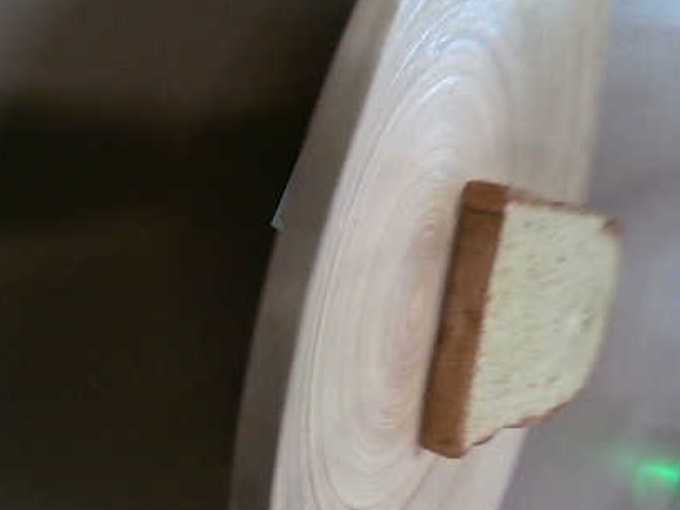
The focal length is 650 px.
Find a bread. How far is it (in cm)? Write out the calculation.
Location: (530, 284)
Endpoints: (504, 427), (547, 200)
Size in the image = sqrt((547 - 504)^2 + (427 - 200)^2) = 231 px
Real size ≈ 9.3 cm
Distance = focal length * real size / size in the image = 650 * 9.3 / 231 = 26.2 cm
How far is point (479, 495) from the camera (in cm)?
31.1
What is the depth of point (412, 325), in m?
0.228
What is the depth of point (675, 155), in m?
0.577
